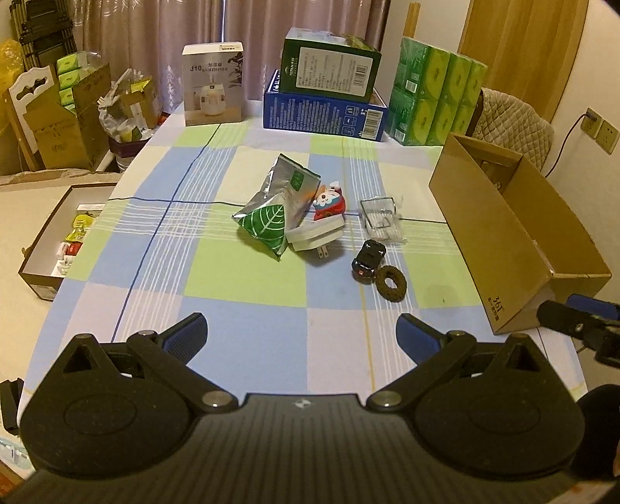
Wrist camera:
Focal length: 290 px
The camera sees the black toy car at a depth of 36.7 centimetres.
The black toy car has a width of 3.1 centimetres.
Between the cardboard box at pixel [285, 111] and the quilted cover, the lens is nearest to the cardboard box.
